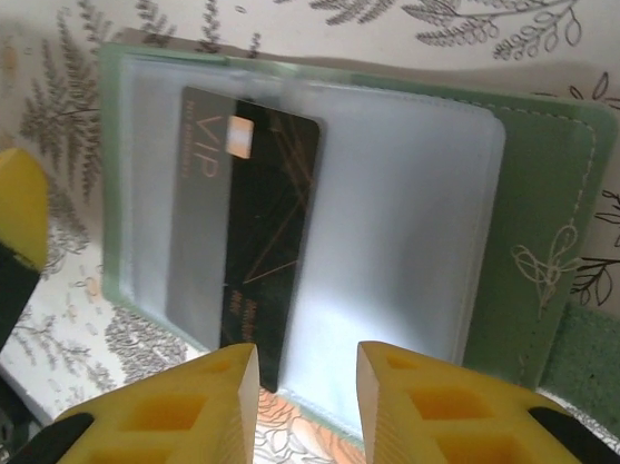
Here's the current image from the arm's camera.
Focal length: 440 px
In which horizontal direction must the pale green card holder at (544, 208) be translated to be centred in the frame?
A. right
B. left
B. left
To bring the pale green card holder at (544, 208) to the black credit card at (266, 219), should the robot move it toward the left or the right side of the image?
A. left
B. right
A. left
